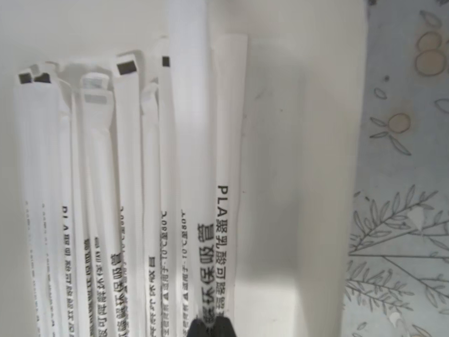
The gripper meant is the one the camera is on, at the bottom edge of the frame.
Tell me how far the end effector's fingertips are from the straw seen at x=228, y=169.
67 millimetres.
